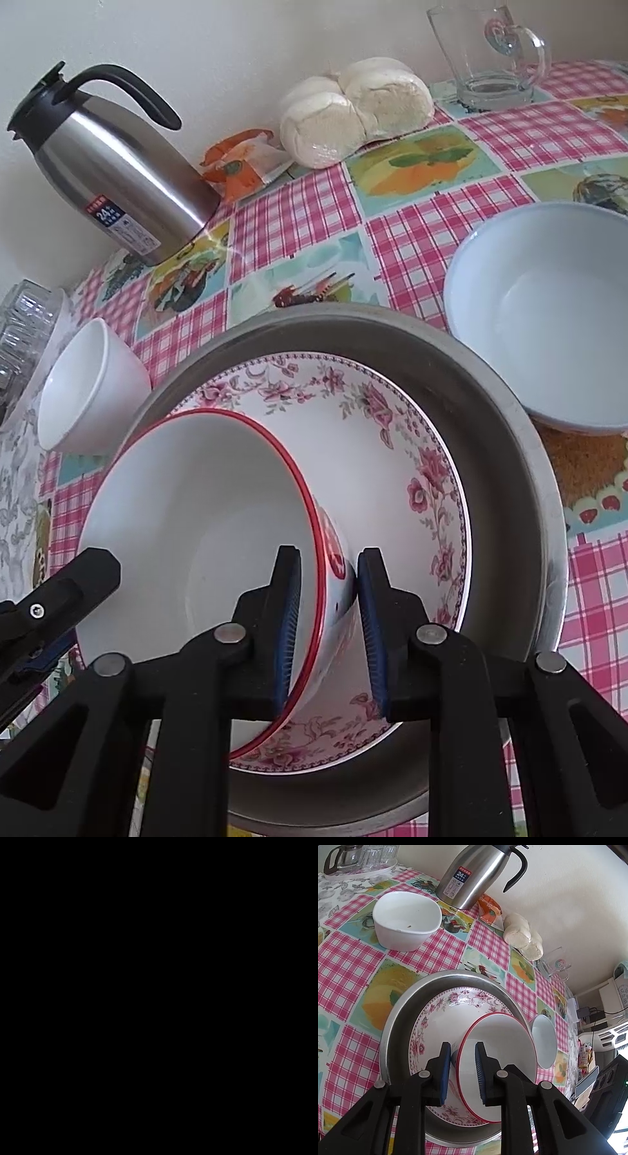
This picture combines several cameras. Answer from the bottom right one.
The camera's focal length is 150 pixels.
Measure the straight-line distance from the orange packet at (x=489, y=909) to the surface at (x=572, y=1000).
roughly 53.3 centimetres
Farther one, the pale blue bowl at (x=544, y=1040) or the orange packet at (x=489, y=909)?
the orange packet
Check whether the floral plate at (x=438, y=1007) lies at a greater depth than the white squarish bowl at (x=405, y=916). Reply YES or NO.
NO
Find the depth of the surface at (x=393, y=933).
roughly 16.2 centimetres
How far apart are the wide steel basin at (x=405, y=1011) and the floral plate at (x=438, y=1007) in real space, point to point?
roughly 4.6 centimetres
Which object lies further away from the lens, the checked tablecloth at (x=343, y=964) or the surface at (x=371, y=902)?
the surface at (x=371, y=902)
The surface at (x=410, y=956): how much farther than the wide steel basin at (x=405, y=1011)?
roughly 9.2 centimetres
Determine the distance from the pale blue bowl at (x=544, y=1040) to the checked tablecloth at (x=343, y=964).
roughly 41.9 centimetres
